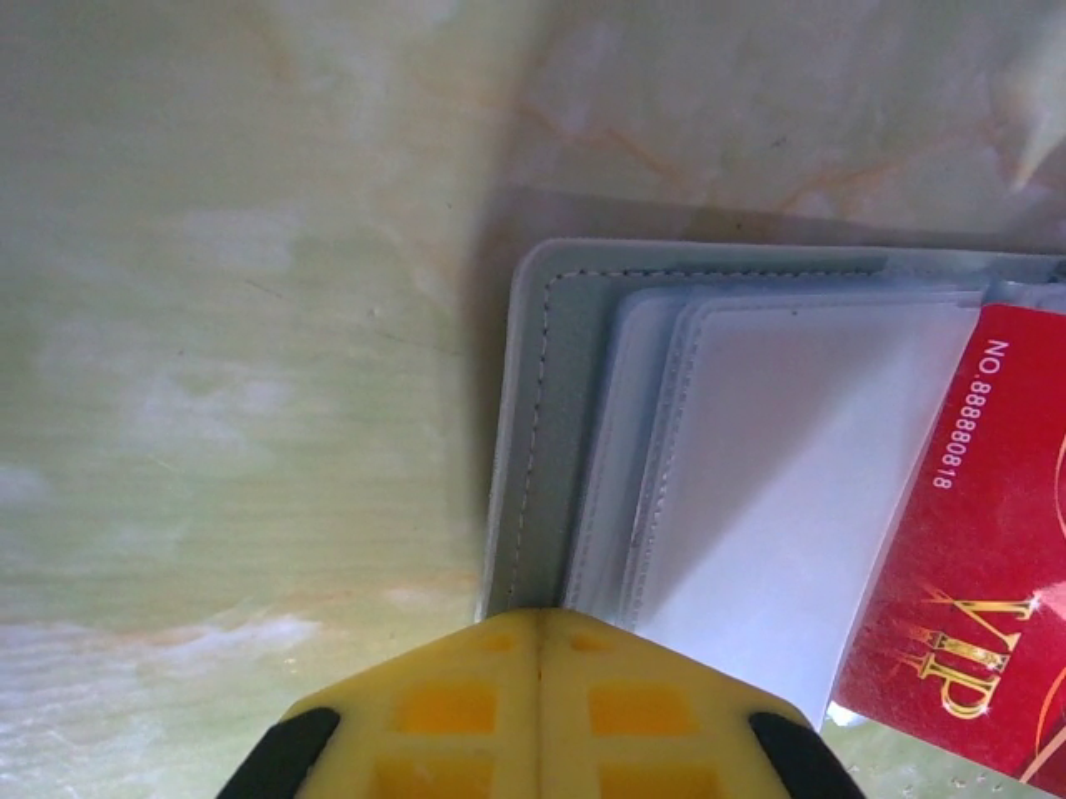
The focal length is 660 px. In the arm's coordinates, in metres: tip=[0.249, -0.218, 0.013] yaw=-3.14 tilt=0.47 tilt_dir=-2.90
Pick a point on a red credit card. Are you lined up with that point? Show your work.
Red credit card: pixel (956, 661)
Where the gripper would land: (540, 603)
Error right in the picture ≈ 0.071 m
Error up in the picture ≈ -0.022 m
Picture right, in the arm's axes = (cos(yaw), sin(yaw)) = (cos(-3.14), sin(-3.14)) = (-1.000, -0.002)
Picture up, in the arm's axes = (-sin(yaw), cos(yaw)) = (0.002, -1.000)
Move = error right · picture right + error up · picture up = 0.071 · (-1.000, -0.002) + (-0.022) · (0.002, -1.000) = (-0.071, 0.022) m
Goal = tip + move = (0.249, -0.218) + (-0.071, 0.022) = (0.178, -0.196) m
Length of the move = √((-0.071)² + 0.022²) = 0.074 m
Lined up (within 0.02 m)? 0.074 ≥ 0.02, so no
